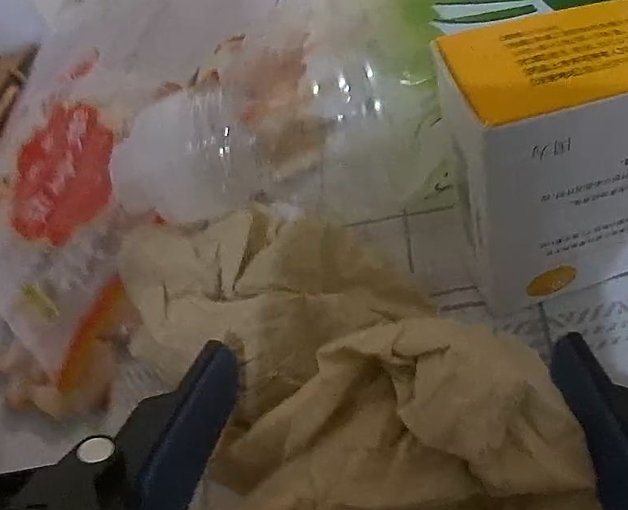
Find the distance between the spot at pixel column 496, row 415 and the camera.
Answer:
In camera coordinates, the spot at pixel column 496, row 415 has a depth of 8.8 cm.
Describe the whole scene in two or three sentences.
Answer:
A crumpled tan piece of paper lies in front, between two dark gripper fingers. Behind it are a clear plastic bottle lying on its side and a white box with a yellow-orange top. A printed plastic package with a red emblem is on the left, and the surface below has a pale pattern.
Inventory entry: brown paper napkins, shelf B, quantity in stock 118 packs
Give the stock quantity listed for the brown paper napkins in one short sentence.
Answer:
The listed stock quantity is 118 packs.
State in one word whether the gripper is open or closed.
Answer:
Open
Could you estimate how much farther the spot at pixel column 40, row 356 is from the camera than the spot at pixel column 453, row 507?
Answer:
Behind the spot at pixel column 453, row 507, at a greater camera distance, sits the spot at pixel column 40, row 356, by 8.7 cm.
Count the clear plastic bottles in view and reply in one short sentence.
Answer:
There is one clear plastic bottle.
